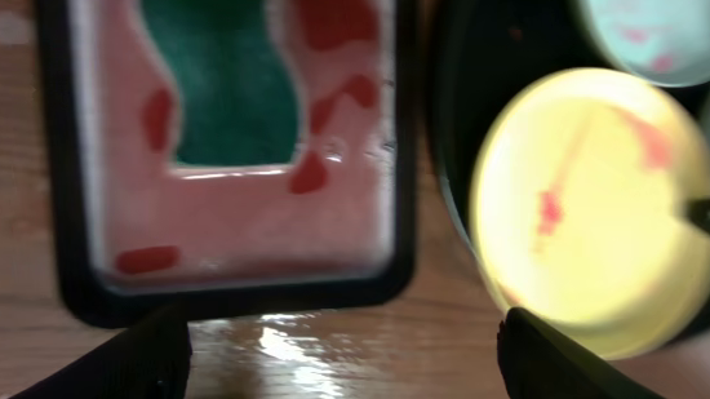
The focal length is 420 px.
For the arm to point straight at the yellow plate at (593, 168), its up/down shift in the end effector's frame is 2.0 inches down.
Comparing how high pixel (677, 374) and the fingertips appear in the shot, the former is lower.
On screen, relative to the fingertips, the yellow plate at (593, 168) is higher.
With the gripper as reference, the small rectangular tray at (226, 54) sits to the left.
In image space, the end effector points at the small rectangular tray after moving up.
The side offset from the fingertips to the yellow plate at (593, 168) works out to 7.0 inches to the right.
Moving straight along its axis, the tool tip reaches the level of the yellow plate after 7.9 inches.
